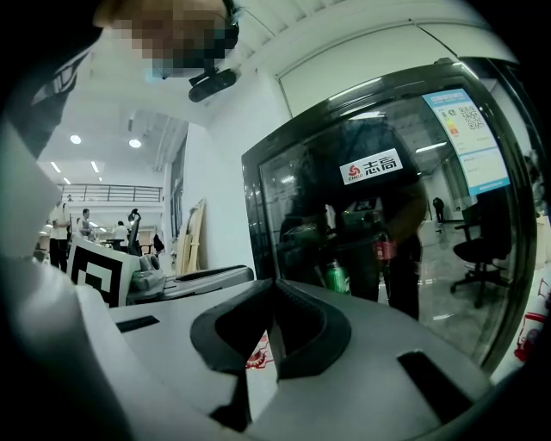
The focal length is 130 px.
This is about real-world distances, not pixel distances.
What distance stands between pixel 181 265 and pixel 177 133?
4731 mm

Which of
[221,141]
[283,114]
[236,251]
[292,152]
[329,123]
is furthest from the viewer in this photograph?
[221,141]

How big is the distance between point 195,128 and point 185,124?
7.395 feet

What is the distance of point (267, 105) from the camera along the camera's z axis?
92.1 cm

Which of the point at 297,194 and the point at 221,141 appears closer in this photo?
the point at 297,194

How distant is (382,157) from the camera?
9.7 cm

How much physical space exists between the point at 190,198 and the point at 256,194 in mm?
2222

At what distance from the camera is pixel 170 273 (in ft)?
5.460

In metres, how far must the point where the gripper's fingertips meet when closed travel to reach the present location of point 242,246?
1.059

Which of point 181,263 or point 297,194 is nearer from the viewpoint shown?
point 297,194

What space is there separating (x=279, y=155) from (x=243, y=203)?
3.214 ft

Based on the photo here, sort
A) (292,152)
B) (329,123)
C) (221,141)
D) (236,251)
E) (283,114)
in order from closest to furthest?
(329,123)
(292,152)
(283,114)
(236,251)
(221,141)

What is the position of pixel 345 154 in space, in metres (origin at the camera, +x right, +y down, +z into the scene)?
(0.073, -0.068, 0.120)

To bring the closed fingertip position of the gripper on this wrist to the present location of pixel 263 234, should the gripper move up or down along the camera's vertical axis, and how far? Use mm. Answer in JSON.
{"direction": "up", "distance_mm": 31}

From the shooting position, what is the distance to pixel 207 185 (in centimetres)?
152.9

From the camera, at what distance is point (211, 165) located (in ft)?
4.871

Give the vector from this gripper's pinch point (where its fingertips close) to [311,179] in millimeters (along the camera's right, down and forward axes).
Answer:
(49, -100, 45)

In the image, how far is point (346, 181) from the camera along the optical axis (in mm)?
132

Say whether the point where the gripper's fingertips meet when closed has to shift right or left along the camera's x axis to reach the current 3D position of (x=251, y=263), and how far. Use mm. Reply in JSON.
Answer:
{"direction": "left", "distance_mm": 200}

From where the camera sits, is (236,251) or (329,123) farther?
(236,251)

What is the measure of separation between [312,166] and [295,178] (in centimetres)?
2.5

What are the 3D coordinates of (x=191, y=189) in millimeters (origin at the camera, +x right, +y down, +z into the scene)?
(-1397, -469, 1888)

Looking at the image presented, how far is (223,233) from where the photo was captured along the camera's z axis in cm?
127.5

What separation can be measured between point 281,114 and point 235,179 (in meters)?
0.693

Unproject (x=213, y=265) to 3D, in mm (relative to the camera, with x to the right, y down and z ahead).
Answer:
(-759, 568, 1413)

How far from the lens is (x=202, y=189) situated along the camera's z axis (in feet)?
5.260

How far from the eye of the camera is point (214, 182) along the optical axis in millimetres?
1406
